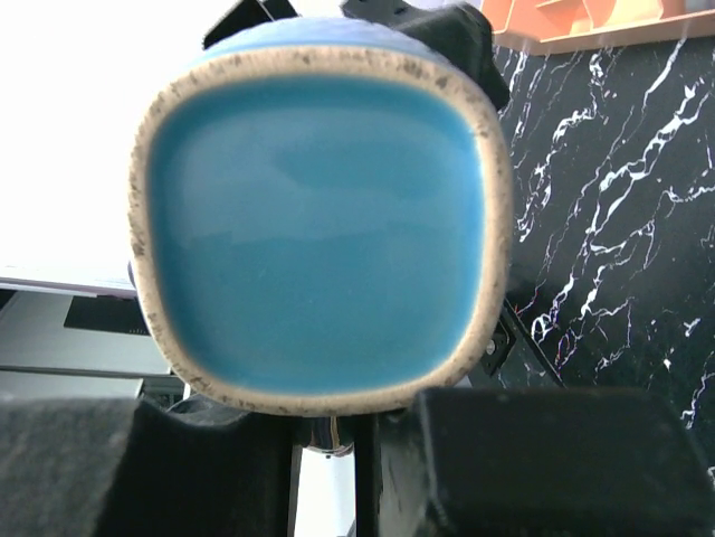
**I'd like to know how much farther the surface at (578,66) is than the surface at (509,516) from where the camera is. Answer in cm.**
45.3

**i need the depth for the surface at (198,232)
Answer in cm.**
6.7

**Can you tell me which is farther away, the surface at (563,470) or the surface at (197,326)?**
surface at (197,326)

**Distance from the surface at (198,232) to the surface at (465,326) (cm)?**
4.5

